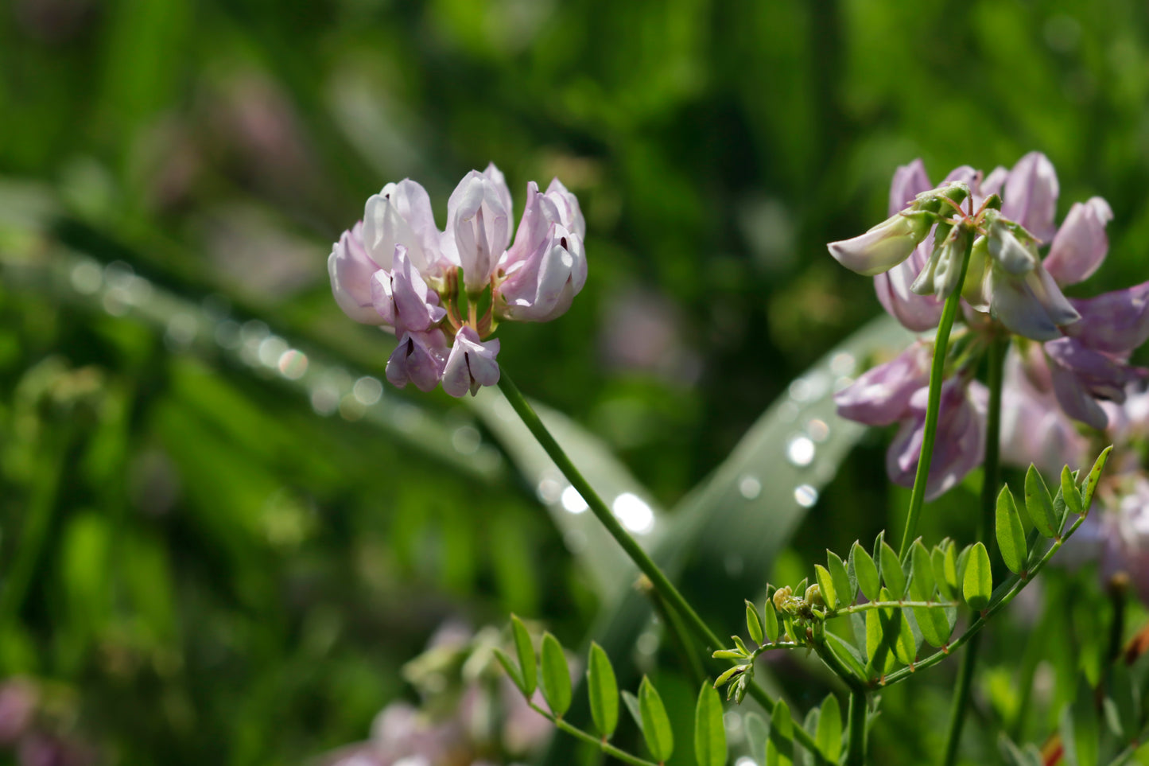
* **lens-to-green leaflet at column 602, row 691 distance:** 18.9 cm.
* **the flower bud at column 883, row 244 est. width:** 0.5 cm.
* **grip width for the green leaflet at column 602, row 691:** 0.4 cm.
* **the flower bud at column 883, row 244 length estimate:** 1.1 cm.
